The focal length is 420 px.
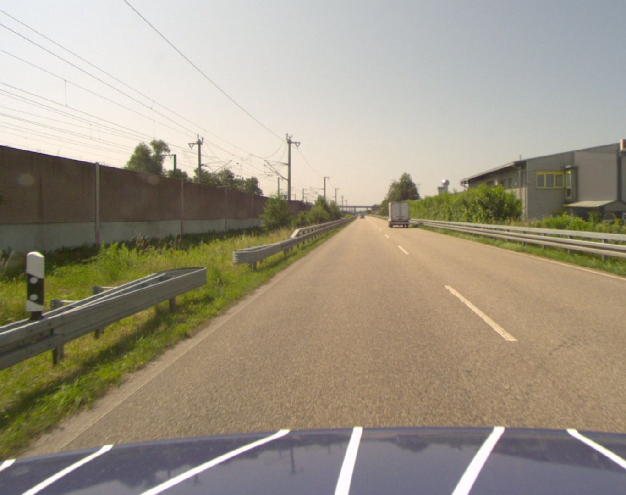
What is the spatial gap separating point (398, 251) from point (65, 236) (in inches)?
488

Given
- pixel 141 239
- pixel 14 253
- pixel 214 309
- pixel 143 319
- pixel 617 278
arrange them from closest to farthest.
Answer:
pixel 143 319 → pixel 214 309 → pixel 617 278 → pixel 14 253 → pixel 141 239

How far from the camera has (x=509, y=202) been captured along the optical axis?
78.6 ft

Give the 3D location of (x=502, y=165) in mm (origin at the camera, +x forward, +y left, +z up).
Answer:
(32790, -15938, 6794)

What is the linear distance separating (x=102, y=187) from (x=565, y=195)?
3035 centimetres

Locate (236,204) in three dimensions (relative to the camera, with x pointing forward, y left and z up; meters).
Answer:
(33.70, 5.78, 3.49)

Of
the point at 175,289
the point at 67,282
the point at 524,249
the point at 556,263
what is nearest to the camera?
the point at 175,289

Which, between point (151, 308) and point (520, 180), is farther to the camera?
point (520, 180)

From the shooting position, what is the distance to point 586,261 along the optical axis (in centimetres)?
1205

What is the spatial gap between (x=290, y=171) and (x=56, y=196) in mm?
44615

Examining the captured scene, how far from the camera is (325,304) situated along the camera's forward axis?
26.6ft

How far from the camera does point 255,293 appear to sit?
30.8 ft

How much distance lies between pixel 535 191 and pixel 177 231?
25451 mm

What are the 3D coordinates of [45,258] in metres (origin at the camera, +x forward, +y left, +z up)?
(14.25, 8.30, -0.28)

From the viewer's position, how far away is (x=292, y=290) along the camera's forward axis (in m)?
9.76

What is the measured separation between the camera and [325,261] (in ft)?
50.7

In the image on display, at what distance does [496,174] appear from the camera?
1415 inches

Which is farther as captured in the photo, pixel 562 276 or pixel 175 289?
pixel 562 276

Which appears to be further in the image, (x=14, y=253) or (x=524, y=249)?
(x=524, y=249)

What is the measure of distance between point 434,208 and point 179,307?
38.9 m

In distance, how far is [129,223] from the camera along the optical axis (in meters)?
18.9

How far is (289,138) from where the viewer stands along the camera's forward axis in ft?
186

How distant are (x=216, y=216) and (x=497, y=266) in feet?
69.1
